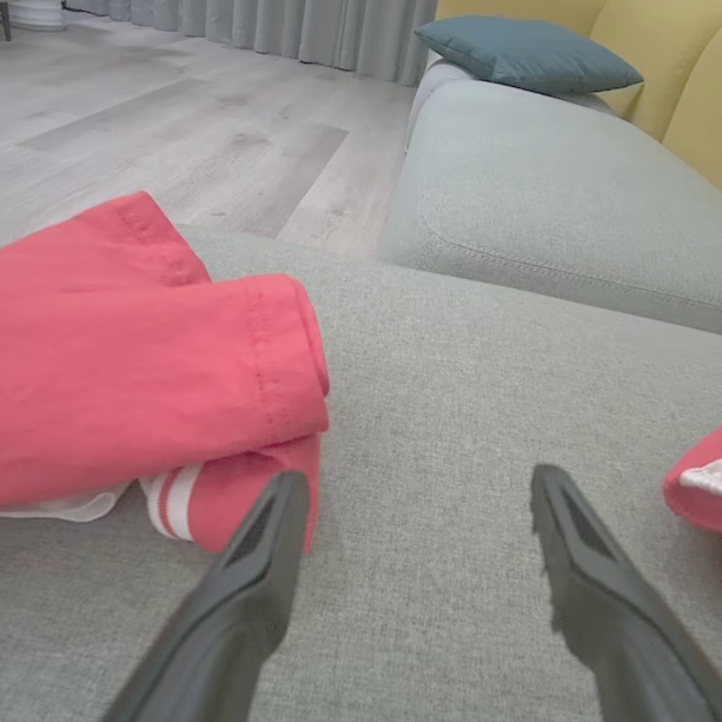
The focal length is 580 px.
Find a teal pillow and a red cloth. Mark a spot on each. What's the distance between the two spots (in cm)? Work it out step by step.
Teal pillow: pixel (517, 52), depth ~ 144.4 cm
Red cloth: pixel (52, 370), depth ~ 16.3 cm
Gap in the image plane ~ 102.7 cm
Depth gap = 144.4 - 16.3 = 128.1 cm
Straight-line distance = sqrt(gap in the image plane**2 + depth gap**2) = sqrt(102.7**2 + 128.1**2) = 164.2 cm
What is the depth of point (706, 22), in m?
1.363
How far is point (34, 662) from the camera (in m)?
0.158
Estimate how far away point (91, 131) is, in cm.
160.9
